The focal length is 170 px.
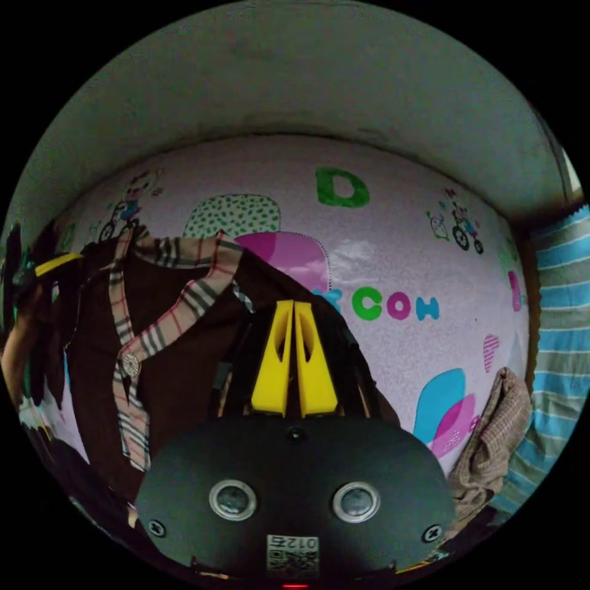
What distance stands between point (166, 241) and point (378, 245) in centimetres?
26.9

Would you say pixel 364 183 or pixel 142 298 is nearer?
pixel 142 298

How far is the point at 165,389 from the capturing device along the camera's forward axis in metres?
0.153

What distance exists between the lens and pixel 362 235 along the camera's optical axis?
203 mm

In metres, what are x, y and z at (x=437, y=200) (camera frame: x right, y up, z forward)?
(0.280, 0.195, 0.236)

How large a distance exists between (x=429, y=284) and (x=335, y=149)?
272mm

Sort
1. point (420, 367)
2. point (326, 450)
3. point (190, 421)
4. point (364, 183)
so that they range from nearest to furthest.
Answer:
point (326, 450), point (190, 421), point (420, 367), point (364, 183)

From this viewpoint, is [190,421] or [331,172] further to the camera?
[331,172]

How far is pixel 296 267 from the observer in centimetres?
18.9

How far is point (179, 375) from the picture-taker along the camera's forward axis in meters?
0.158

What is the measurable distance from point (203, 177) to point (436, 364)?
44.3cm

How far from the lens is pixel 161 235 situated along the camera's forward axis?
0.186 metres

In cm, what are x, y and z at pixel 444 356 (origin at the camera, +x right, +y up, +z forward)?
(21.7, -8.2, 18.9)

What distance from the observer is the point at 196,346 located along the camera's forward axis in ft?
0.543

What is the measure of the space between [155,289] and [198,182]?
170 mm

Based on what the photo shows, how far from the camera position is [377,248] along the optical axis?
0.202 m

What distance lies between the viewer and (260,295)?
179 millimetres

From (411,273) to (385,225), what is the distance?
76mm

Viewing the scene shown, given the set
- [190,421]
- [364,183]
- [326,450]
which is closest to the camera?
[326,450]

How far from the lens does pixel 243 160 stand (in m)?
0.212

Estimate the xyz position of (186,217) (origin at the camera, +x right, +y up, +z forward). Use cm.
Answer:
(-15.0, 11.3, 19.2)

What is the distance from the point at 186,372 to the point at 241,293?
11.0cm
